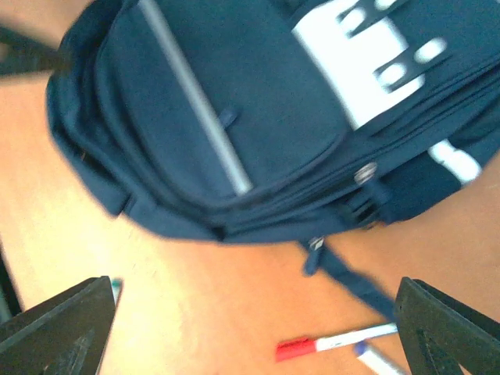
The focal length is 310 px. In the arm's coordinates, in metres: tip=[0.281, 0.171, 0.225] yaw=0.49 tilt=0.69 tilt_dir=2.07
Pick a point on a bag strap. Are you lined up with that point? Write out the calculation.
Bag strap: pixel (322, 257)
Going straight down, the gripper lands at: (257, 273)
Error right in the picture ≈ 0.066 m
Error up in the picture ≈ 0.016 m
Picture right, in the arm's axes = (cos(yaw), sin(yaw)) = (cos(0.49), sin(0.49)) = (0.882, 0.471)
Picture up, in the arm's axes = (-sin(yaw), cos(yaw)) = (-0.471, 0.882)
Move = error right · picture right + error up · picture up = 0.066 · (0.882, 0.471) + 0.016 · (-0.471, 0.882) = (0.051, 0.045) m
New position = tip + move = (0.281, 0.171) + (0.051, 0.045) = (0.332, 0.216) m
Distance to move = √(0.051² + 0.045²) = 0.068 m
Lined up (within 0.02 m)? 0.068 ≥ 0.02, so no
